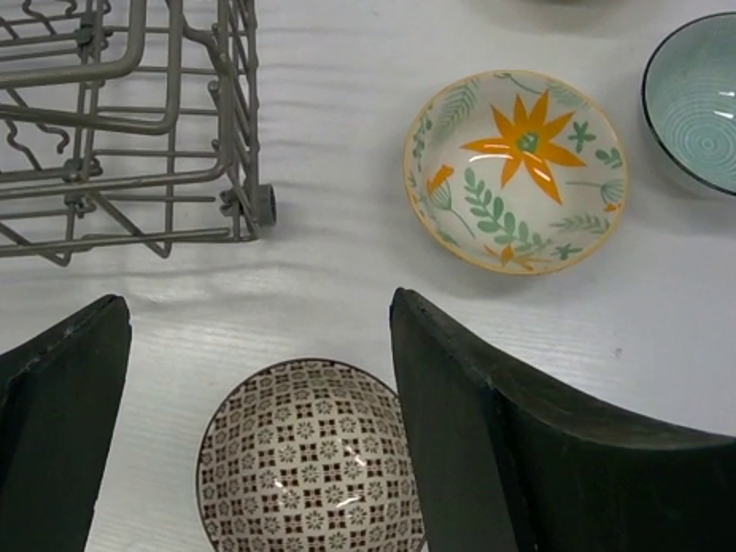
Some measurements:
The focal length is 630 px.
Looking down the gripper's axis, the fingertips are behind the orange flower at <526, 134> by 20.9 cm.
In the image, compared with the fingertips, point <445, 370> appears lower.
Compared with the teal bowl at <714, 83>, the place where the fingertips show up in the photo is lower.
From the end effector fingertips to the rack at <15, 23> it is 37.2 cm.
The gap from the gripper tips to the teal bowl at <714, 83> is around 35.8 cm.
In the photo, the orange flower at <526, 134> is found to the right of the gripper.
